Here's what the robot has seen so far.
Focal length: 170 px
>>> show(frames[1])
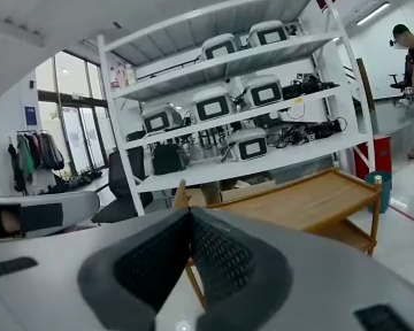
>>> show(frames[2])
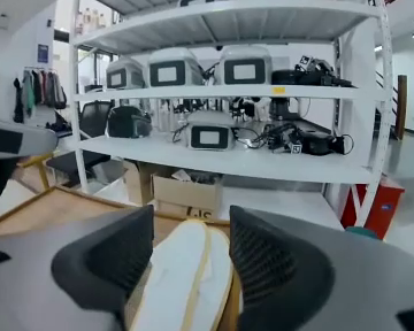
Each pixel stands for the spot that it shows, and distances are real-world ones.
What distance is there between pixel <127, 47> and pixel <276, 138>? Approx. 139 centimeters.
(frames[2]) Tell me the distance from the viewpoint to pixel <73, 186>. Approx. 180 centimeters.
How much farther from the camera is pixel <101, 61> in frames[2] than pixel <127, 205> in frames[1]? 291 centimeters.
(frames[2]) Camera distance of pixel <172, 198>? Approx. 107 centimeters.
